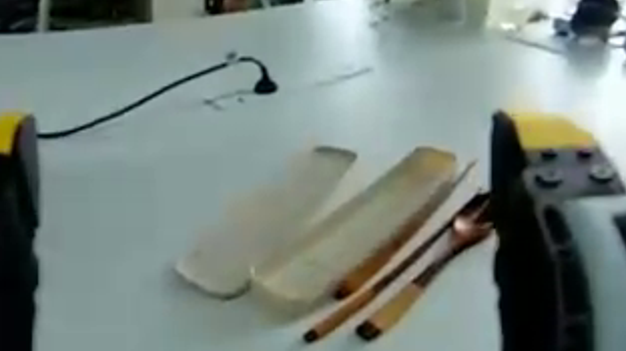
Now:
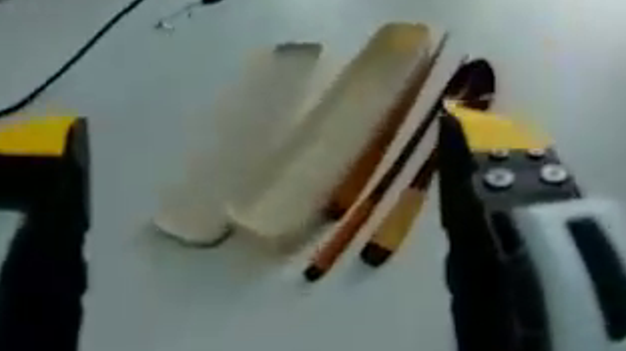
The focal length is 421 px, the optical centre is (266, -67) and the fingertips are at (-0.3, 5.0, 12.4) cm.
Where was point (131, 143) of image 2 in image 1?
[165, 198]
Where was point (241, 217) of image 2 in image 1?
[261, 278]
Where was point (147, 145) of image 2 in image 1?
[182, 204]
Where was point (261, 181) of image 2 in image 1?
[283, 255]
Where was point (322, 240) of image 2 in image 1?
[325, 313]
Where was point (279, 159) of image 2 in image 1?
[302, 241]
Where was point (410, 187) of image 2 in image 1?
[412, 283]
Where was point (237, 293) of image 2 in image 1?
[241, 342]
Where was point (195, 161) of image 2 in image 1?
[225, 227]
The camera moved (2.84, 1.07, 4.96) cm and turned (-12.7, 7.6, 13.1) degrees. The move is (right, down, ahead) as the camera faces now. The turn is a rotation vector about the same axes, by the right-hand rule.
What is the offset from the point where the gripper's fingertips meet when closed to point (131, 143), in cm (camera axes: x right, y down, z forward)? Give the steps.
In image 1: (165, 198)
Lens distortion: too large to triangulate
Depth ≈ 32.5 cm
Right of the camera ≈ -12.0 cm
Down from the camera ≈ 18.5 cm
Offset = (right, down, depth) − fingertips = (-12.0, 18.5, 32.5) − (-0.3, 5.0, 12.4) = (-11.7, 13.5, 20.1) cm
Between the fingers? no
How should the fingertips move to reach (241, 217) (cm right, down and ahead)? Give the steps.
In image 1: (261, 278)
Lens distortion: too large to triangulate
Depth ≈ 22.0 cm
Right of the camera ≈ -1.6 cm
Down from the camera ≈ 17.8 cm
Offset = (right, down, depth) − fingertips = (-1.6, 17.8, 22.0) − (-0.3, 5.0, 12.4) = (-1.3, 12.8, 9.6) cm
Between the fingers? no
